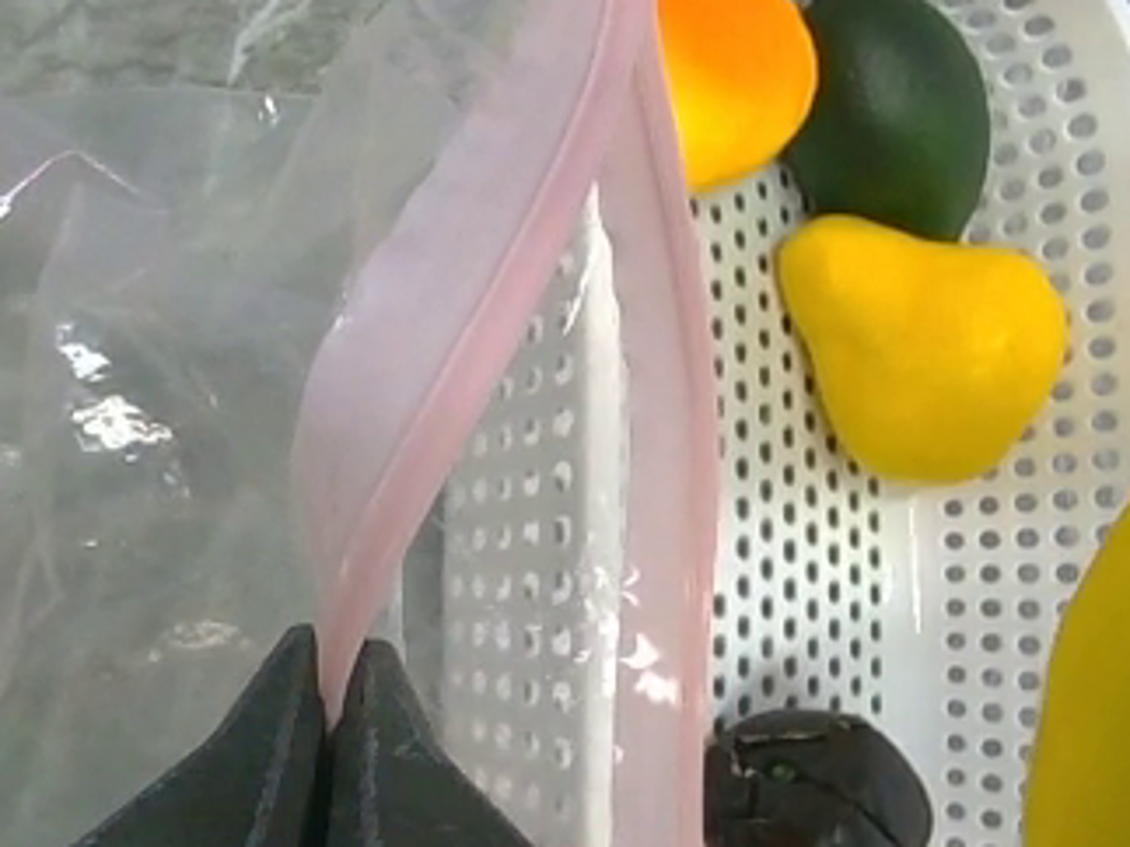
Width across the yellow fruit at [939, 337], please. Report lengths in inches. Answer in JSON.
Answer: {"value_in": 2.9}
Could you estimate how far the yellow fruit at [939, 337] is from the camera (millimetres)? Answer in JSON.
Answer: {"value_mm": 390}
